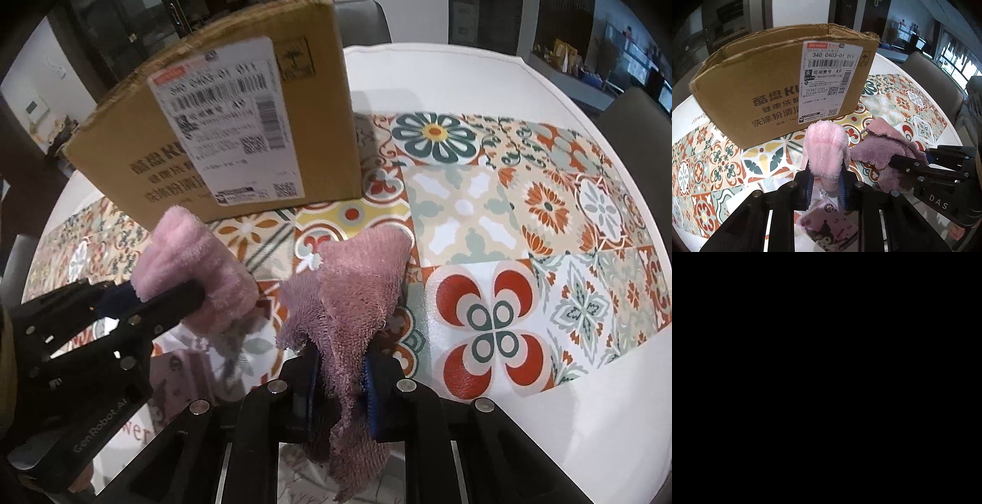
How far does the camera sit from the cardboard box at pixel 769,93 in centimeters? Answer: 11.4 centimeters.
Please compare the pink cartoon tag at pixel 829,227 and the mauve cloth at pixel 881,147 and say which is nearer to the camera. Answer: The pink cartoon tag.
Give the depth of the point at 752,71 relative to the camera. Give it in centimeters. Answer: 8.4 centimeters.
